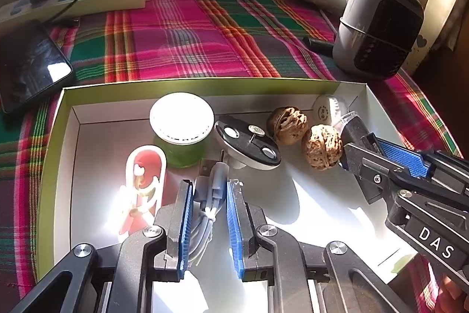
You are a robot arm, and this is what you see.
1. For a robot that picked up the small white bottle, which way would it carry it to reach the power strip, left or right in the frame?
Left.
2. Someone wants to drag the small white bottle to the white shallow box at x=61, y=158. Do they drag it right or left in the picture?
Left.
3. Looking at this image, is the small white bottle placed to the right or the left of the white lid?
Right.
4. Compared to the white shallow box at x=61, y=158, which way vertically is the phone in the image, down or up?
Up.
